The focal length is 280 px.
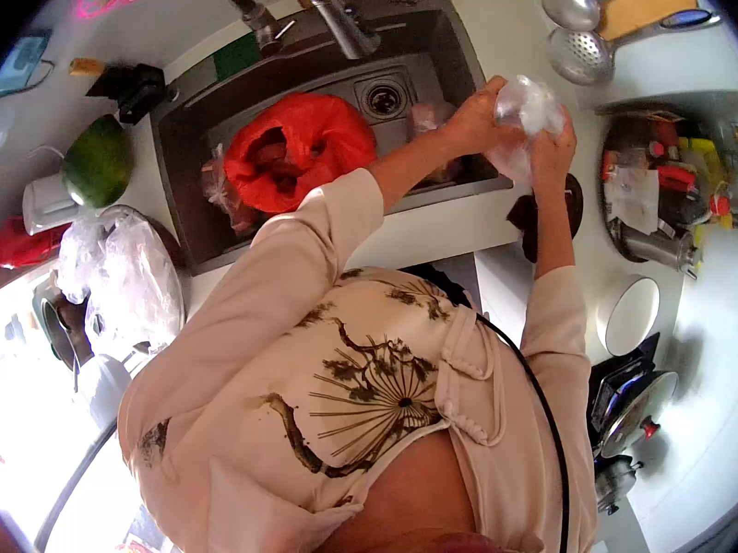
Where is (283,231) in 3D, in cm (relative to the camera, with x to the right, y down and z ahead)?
(-8.3, -4.3, 26.2)

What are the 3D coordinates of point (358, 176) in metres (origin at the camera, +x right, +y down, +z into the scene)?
(-0.012, -0.111, 0.298)

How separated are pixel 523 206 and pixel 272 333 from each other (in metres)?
0.474

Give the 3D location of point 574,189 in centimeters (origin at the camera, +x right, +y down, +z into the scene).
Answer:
(37.1, -16.1, 39.5)

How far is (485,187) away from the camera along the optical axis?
453 mm

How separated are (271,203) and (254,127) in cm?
16.2

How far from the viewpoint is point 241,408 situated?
123 millimetres

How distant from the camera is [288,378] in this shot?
0.147 meters

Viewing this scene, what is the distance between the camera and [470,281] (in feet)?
4.236

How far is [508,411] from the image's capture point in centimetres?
18.4

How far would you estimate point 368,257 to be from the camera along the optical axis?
1.727ft

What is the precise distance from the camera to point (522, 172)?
0.367 metres

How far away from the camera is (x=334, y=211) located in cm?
29.5

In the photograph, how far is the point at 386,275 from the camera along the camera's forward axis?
1.339 ft

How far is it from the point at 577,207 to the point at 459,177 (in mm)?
275
